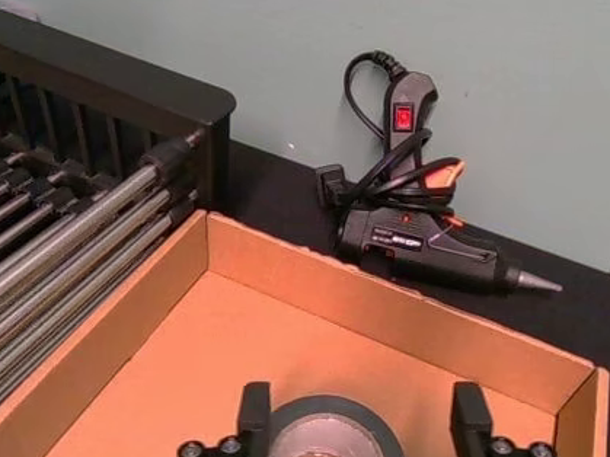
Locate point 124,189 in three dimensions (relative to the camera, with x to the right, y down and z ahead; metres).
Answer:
(-0.072, -0.015, 0.234)

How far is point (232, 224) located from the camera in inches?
11.21

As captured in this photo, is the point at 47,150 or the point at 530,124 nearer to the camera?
the point at 530,124

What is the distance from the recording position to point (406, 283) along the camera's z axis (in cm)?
32.2

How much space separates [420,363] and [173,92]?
0.580ft

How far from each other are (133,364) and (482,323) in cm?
15.8

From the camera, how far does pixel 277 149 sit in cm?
39.9

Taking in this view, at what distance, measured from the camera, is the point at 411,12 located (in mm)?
299

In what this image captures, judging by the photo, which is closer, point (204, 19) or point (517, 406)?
point (517, 406)

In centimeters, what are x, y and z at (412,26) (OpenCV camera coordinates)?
(5.8, -10.8, 30.3)

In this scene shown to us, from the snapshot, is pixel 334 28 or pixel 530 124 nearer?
pixel 530 124

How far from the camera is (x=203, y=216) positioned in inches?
11.22

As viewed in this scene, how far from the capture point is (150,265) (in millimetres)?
255

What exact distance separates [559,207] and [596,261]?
0.143ft

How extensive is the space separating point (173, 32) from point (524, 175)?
0.242m

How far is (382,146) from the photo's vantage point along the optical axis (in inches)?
14.01

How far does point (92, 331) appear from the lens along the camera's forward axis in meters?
0.229
